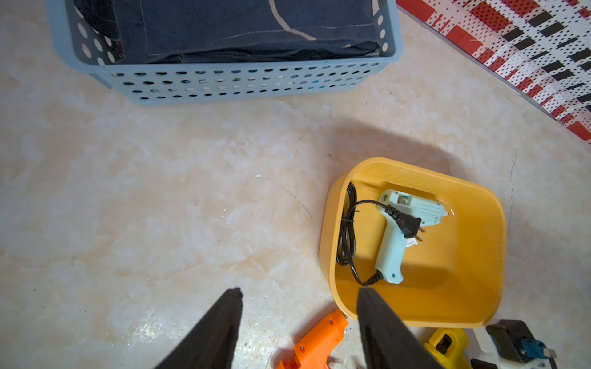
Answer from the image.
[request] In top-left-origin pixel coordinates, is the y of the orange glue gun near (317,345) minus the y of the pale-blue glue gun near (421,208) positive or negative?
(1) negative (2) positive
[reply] (2)
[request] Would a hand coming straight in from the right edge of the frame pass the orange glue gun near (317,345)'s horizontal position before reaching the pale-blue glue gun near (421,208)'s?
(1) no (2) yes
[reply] (1)
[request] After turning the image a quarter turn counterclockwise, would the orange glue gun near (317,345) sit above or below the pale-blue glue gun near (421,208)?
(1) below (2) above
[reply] (1)
